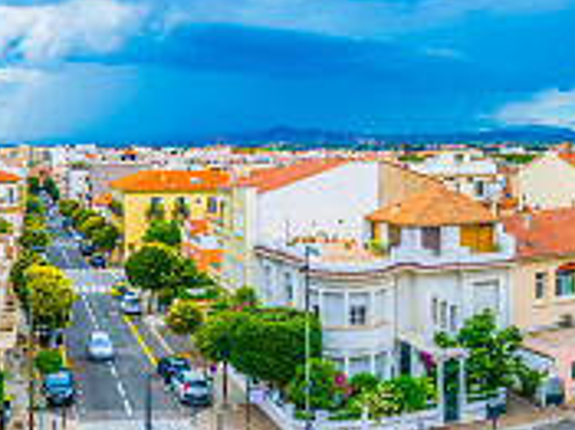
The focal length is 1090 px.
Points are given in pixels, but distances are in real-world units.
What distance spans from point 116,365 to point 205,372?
5.80m

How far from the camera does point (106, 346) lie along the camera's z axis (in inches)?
2291

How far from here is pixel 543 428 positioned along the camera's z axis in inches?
1752

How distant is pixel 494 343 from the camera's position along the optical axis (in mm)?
45036

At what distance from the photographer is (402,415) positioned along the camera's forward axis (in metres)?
43.3

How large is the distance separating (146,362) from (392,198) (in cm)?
1564

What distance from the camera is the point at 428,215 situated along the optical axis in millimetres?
48008

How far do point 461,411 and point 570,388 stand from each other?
6493 mm

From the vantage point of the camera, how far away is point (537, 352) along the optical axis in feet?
158

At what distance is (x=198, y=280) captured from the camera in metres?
70.5

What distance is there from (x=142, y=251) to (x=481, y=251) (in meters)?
29.9

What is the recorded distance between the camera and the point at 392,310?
47.3m

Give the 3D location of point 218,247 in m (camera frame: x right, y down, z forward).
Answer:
(-4.53, 2.13, 69.84)

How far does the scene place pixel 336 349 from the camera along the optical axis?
45.2 metres

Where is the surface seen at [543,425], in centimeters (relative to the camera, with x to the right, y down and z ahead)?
(999, 842, 4503)

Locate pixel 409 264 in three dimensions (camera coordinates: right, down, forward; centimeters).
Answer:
(496, 213, 4726)
